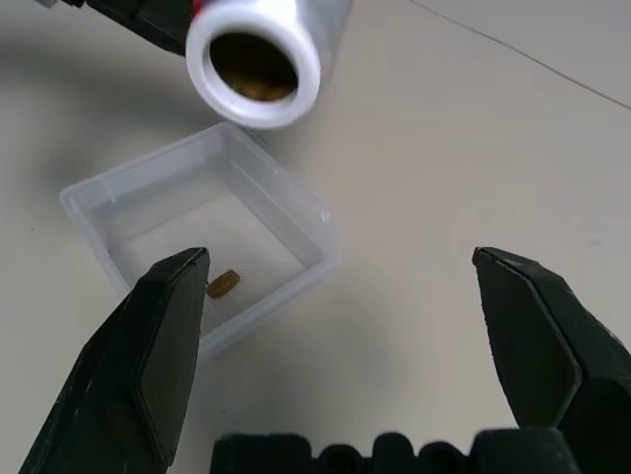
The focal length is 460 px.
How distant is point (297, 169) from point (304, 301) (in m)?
0.102

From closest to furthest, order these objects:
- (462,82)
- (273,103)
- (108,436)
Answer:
(108,436) → (273,103) → (462,82)

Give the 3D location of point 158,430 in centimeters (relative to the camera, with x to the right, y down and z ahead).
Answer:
(-2.9, 3.6, 8.5)

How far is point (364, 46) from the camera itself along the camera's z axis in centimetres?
42.3

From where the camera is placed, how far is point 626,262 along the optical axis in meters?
0.264

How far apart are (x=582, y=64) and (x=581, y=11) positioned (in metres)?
0.125

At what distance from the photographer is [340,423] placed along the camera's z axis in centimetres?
19.9

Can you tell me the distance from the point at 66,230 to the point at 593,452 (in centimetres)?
26.9

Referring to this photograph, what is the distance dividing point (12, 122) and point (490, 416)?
0.364 metres

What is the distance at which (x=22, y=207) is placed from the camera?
0.273 m

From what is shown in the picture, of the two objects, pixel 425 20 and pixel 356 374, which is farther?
pixel 425 20

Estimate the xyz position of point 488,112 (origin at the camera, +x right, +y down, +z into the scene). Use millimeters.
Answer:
(135, -97, 360)

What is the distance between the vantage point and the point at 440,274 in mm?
254

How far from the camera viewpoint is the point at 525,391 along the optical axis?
9.2cm

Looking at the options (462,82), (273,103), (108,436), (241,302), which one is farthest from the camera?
(462,82)

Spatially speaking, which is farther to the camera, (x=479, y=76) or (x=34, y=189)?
(x=479, y=76)

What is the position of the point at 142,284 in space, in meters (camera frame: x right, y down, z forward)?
(-0.037, 0.010, 0.098)

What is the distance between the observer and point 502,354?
4.06 inches

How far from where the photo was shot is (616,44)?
443 millimetres

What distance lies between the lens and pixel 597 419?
76 mm

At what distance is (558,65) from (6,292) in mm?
457

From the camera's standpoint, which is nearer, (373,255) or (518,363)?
(518,363)

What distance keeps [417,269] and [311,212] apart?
0.233 feet
